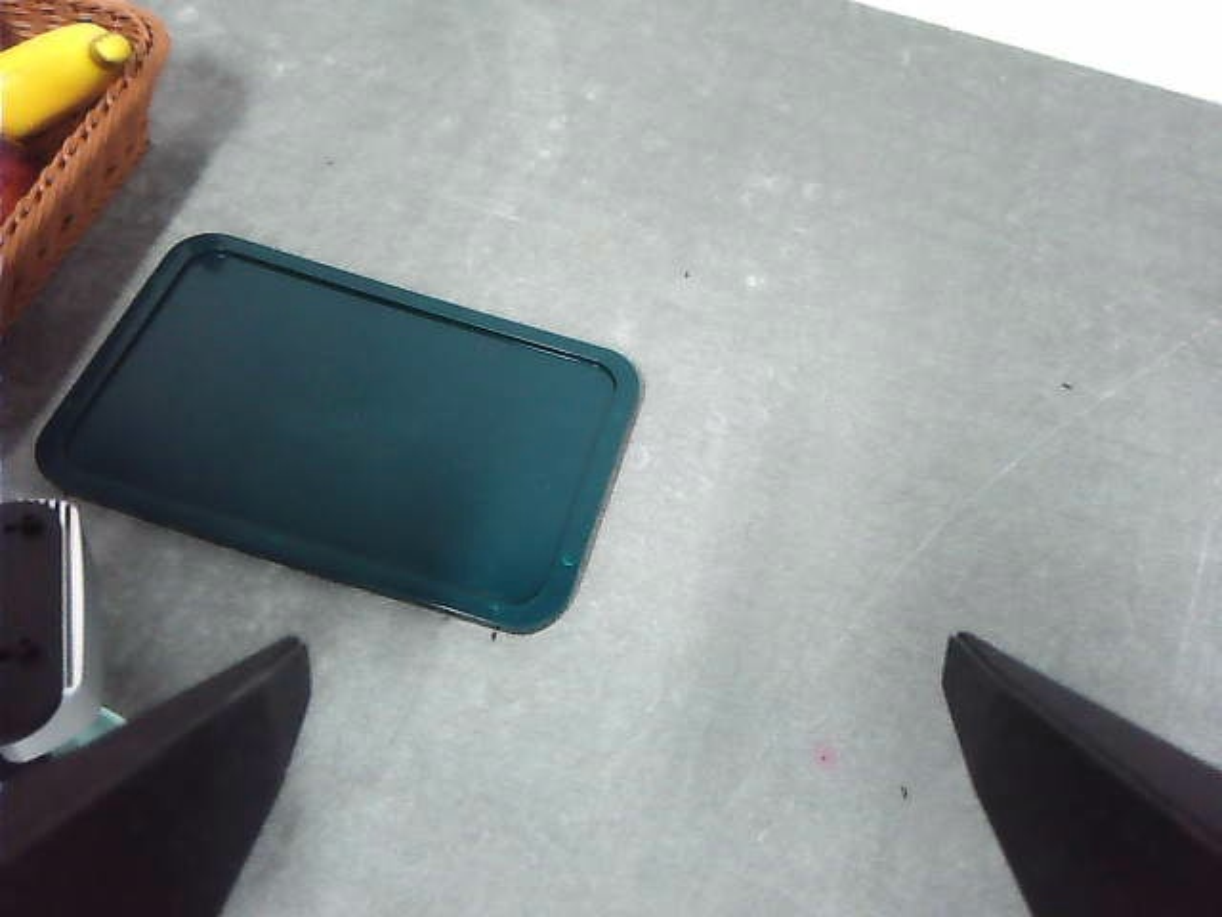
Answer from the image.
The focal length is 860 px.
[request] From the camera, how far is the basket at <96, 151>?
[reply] The basket at <96, 151> sits about 43.6 centimeters away.
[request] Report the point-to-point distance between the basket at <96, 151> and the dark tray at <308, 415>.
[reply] 17.0 centimeters
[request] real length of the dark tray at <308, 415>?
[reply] Estimated 26.8 centimeters.
